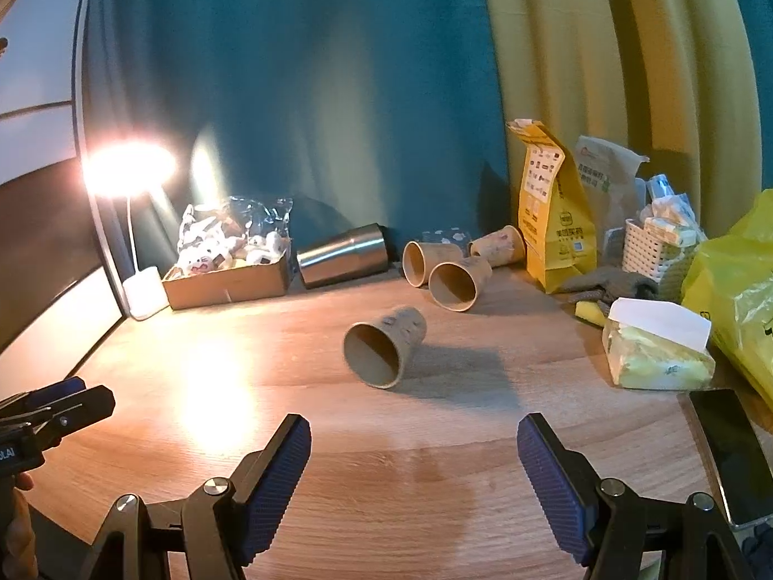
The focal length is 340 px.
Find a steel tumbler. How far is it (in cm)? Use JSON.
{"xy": [343, 256], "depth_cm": 55.9}
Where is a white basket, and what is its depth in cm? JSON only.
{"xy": [654, 256], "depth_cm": 37.7}
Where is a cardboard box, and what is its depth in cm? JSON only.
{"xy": [230, 284], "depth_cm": 53.6}
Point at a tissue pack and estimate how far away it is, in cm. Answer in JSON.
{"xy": [657, 351], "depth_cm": 28.2}
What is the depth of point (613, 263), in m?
0.474
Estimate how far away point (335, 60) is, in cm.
44.7
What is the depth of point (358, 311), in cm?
49.6
